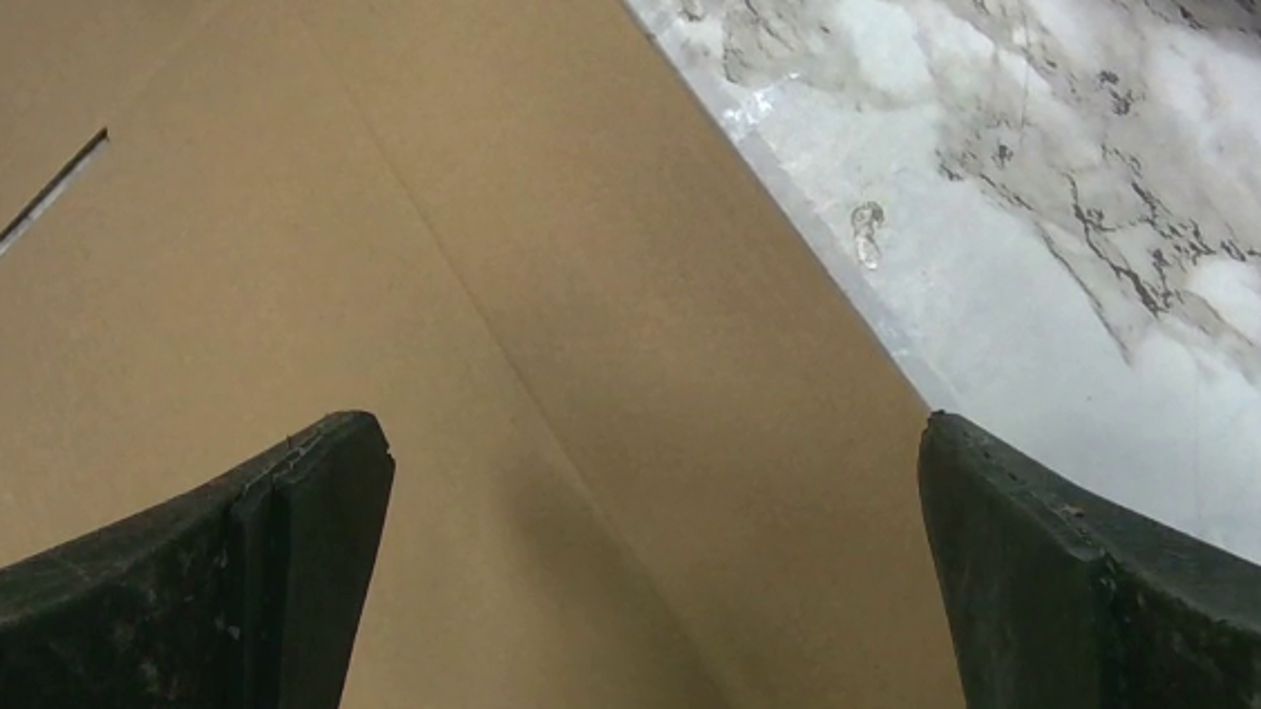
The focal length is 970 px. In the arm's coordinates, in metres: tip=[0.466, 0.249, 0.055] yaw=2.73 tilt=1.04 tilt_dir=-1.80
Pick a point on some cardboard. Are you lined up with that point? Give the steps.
Cardboard: at (416, 215)
Going straight down, the gripper lands at: (715, 436)
Offset right in the picture ≈ -0.066 m
Offset up in the picture ≈ 0.048 m
Picture right, in the arm's axes = (cos(yaw), sin(yaw)) = (cos(2.73), sin(2.73)) = (-0.916, 0.400)
Picture up, in the arm's axes = (-sin(yaw), cos(yaw)) = (-0.400, -0.916)
Move = offset right × picture right + offset up × picture up = -0.066 × (-0.916, 0.400) + 0.048 × (-0.400, -0.916) = (0.041, -0.070) m
New position = tip + move = (0.466, 0.249) + (0.041, -0.070) = (0.507, 0.179) m
Length of the move = √(0.041² + (-0.070)²) = 0.081 m
Lined up (within 0.02 m)? 0.081 ≥ 0.02, so no
